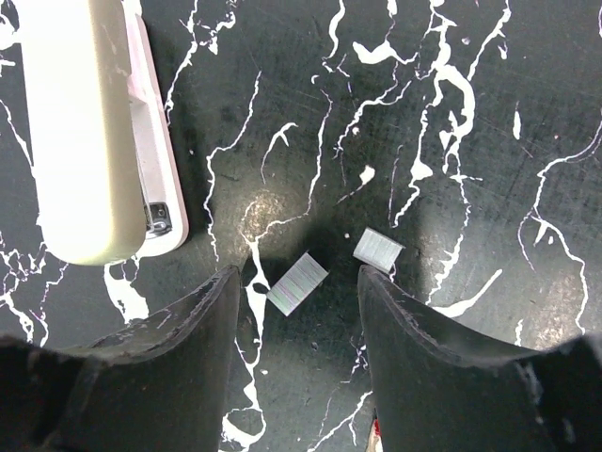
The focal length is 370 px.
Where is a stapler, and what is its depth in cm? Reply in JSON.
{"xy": [107, 183], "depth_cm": 11.5}
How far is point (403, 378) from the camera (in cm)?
8.3
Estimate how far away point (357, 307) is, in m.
0.155
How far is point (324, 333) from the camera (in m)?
0.158
